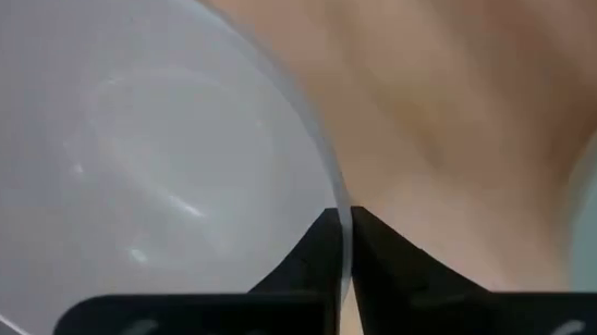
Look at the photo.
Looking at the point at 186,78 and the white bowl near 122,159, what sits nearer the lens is the point at 186,78.
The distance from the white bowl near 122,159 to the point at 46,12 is 5.7 cm.
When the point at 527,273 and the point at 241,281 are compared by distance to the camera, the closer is the point at 241,281.
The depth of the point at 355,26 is 18.9 cm.
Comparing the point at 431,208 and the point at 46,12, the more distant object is the point at 431,208.
